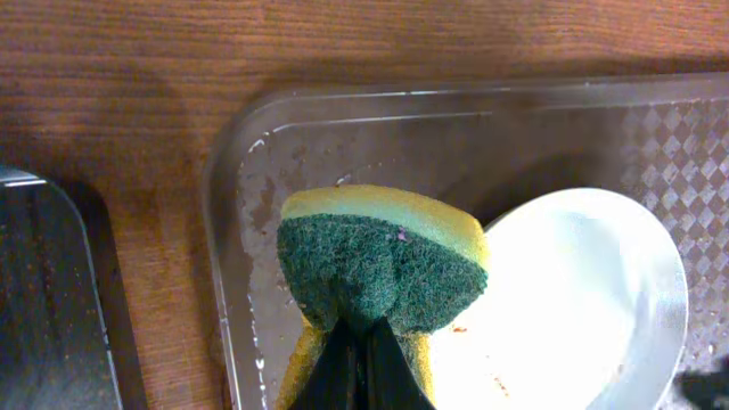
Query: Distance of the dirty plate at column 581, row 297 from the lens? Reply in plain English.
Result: Judging by eye, the dirty plate at column 581, row 297 is 24.6 cm from the camera.
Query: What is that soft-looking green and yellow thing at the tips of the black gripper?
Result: It is a sponge with a green scrubbing side.
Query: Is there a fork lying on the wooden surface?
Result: No, there is no fork in view on the wood.
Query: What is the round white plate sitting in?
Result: A greyish-brown tray
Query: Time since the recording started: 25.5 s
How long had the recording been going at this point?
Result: 25.5 seconds
